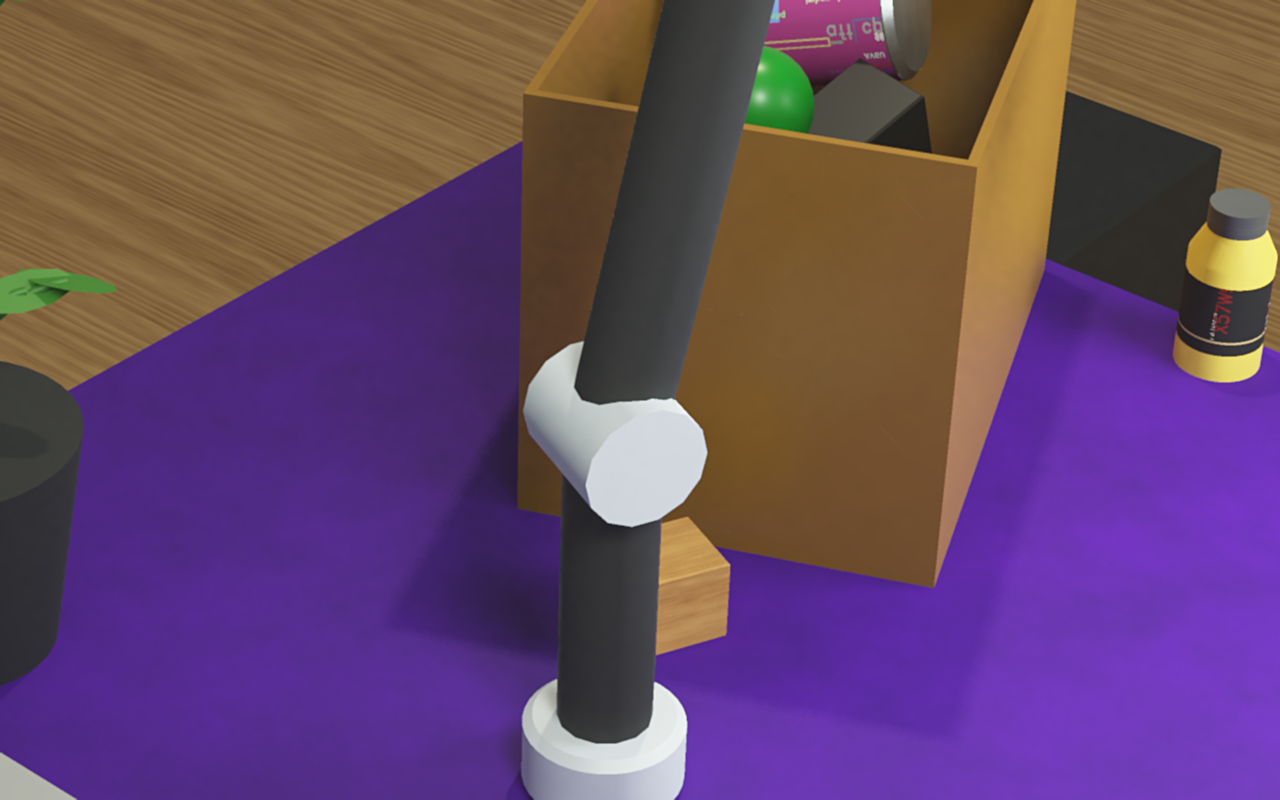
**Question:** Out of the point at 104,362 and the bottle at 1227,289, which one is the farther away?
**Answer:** point at 104,362

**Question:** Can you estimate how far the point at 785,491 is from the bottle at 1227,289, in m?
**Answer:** 0.28

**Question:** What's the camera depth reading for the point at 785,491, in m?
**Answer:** 1.45

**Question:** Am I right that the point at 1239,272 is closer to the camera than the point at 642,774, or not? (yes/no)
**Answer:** No.

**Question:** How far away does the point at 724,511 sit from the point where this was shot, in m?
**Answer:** 1.47

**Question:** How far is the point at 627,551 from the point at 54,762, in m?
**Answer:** 0.27

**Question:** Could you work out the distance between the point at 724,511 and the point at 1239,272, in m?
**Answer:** 0.30

